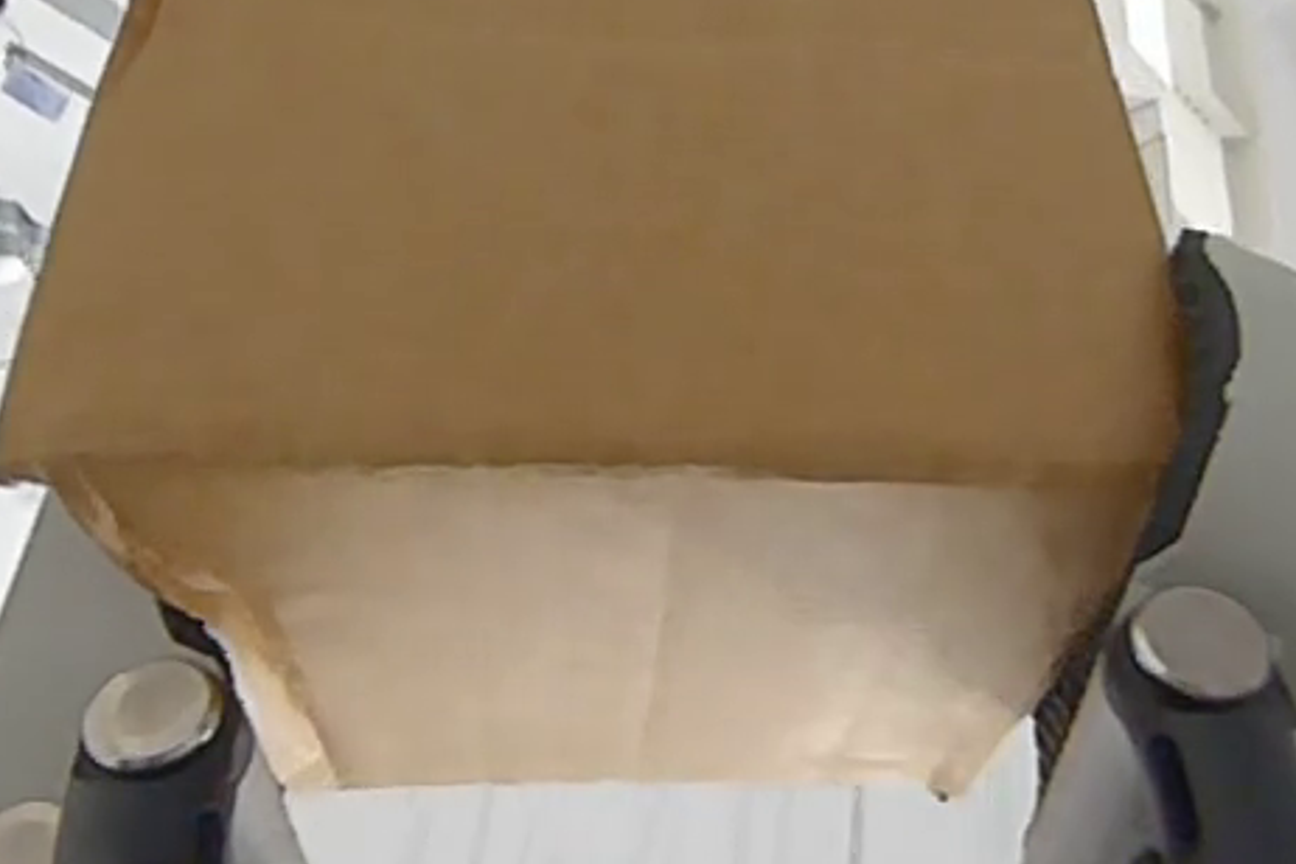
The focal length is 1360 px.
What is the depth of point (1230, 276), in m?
0.098
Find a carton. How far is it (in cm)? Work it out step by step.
Pixel: (584, 189)
Edges: (46, 257), (1175, 315)
Size in pixels = sqrt((1175 - 46)^2 + (315 - 257)^2) = 1130 px
Real size ≈ 7.9 cm
Depth = focal length * real size / size in pixels = 1360 * 7.9 / 1130 = 9.5 cm
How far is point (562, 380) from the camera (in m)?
0.091
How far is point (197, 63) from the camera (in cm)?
10.2
